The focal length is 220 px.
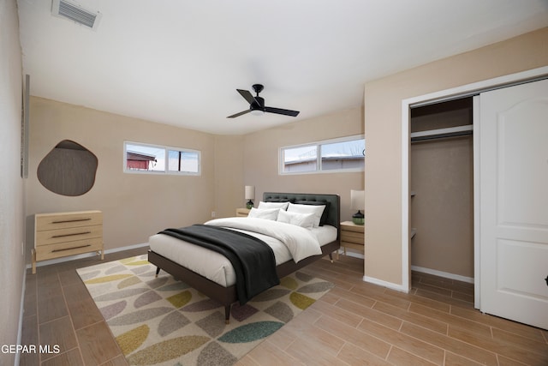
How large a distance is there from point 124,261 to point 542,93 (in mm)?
5598

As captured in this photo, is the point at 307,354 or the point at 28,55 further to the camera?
the point at 28,55

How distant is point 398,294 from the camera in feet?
8.58

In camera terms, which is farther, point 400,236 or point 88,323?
point 400,236

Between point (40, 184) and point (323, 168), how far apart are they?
191 inches

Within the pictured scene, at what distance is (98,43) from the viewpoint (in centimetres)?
218

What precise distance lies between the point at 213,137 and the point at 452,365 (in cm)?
579

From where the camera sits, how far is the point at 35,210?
352cm

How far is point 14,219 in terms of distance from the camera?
1.72 metres

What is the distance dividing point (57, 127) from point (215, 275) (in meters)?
3.88

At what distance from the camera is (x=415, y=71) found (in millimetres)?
2615

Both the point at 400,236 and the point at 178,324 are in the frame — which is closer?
the point at 178,324

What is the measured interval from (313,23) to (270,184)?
12.2 ft

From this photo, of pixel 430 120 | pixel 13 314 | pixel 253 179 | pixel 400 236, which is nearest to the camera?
pixel 13 314

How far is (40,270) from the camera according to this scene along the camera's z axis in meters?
3.30

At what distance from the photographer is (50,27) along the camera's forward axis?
198cm

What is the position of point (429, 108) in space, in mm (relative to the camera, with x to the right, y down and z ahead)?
(2199, -1054, 3131)

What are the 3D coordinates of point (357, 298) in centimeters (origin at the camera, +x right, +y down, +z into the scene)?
(96, 132, 253)

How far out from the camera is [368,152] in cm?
295

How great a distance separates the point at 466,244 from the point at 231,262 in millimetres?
3093

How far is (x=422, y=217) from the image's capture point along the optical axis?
3.29 m

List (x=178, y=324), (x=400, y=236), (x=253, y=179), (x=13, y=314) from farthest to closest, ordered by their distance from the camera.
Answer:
(x=253, y=179) → (x=400, y=236) → (x=178, y=324) → (x=13, y=314)

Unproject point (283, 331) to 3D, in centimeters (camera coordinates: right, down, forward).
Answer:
(9, 132, 197)
